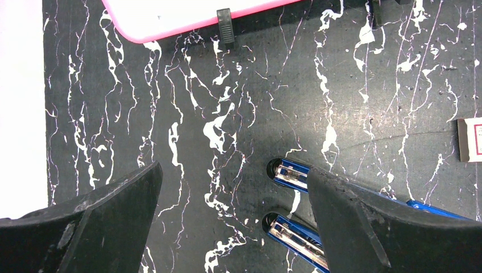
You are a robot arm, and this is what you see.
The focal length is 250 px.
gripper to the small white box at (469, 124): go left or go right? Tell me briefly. The answer is right.
